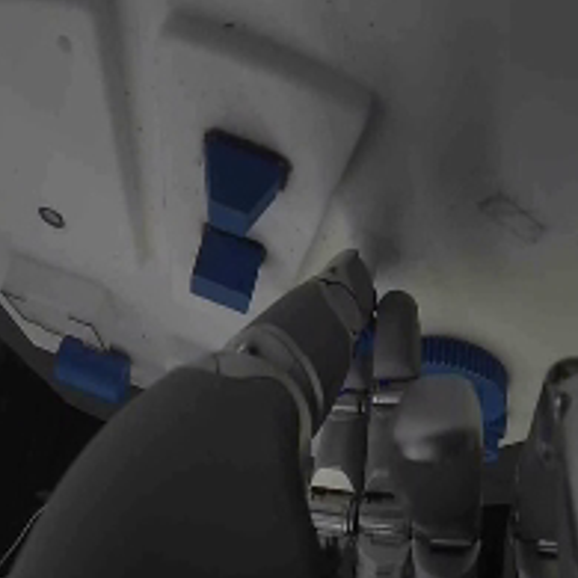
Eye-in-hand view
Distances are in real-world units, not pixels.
Question: Give an estimate of the distance between the spot at pixel (280, 1) and the spot at pixel (229, 297). Answer in a sentence.
Answer: The straight-line distance between the spot at pixel (280, 1) and the spot at pixel (229, 297) is 0.078 meters.

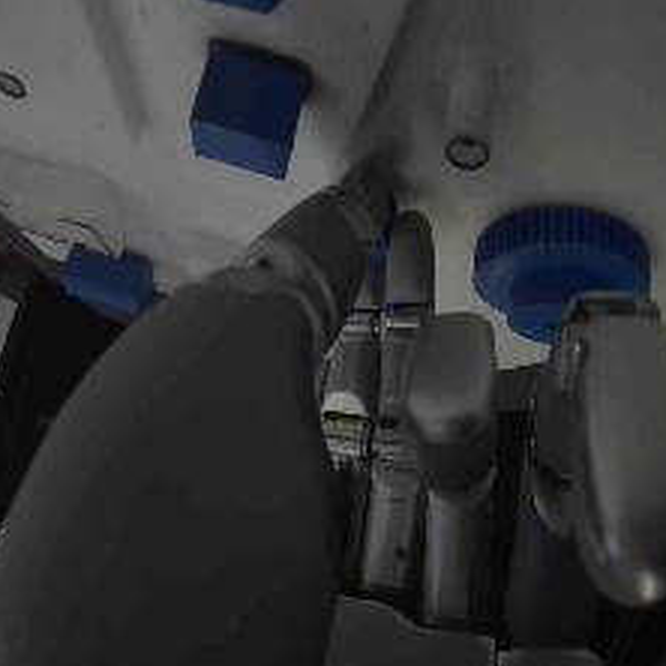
Question: Give an estimate of the distance between the spot at pixel (136, 31) and the spot at pixel (286, 133). Answer in a sentence.
Answer: The straight-line distance between the spot at pixel (136, 31) and the spot at pixel (286, 133) is 0.051 meters.

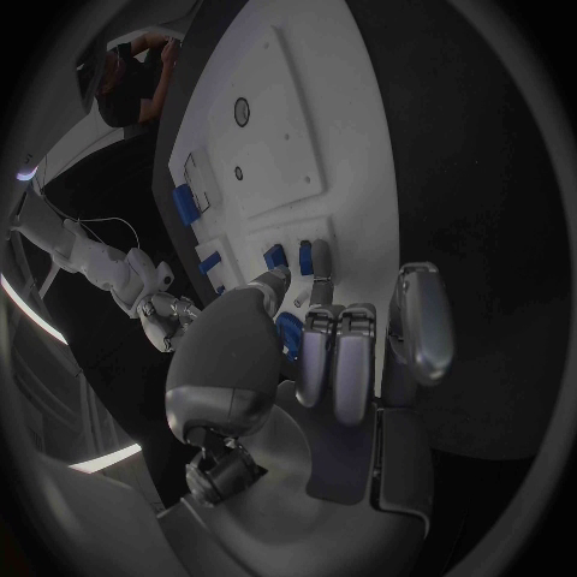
Question: Give an estimate of the distance between the spot at pixel (219, 191) and the spot at pixel (269, 227). Answer in a sentence.
Answer: The straight-line distance between the spot at pixel (219, 191) and the spot at pixel (269, 227) is 0.100 meters.

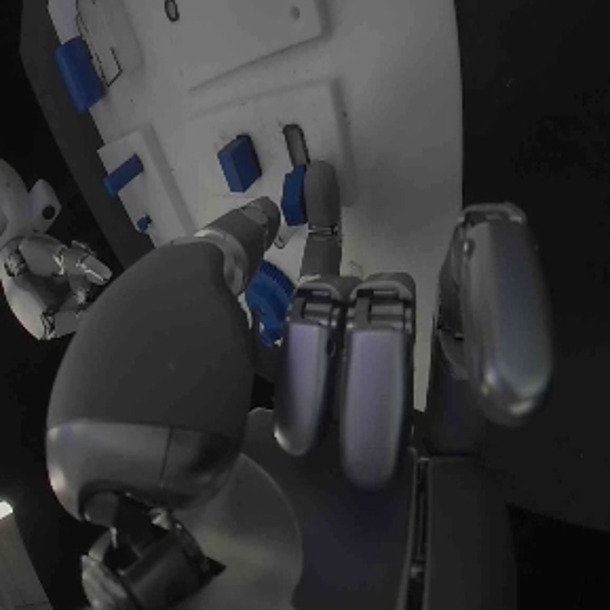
Question: Give an estimate of the distance between the spot at pixel (262, 1) and the spot at pixel (254, 172). Answer in a sentence.
Answer: The straight-line distance between the spot at pixel (262, 1) and the spot at pixel (254, 172) is 0.077 meters.

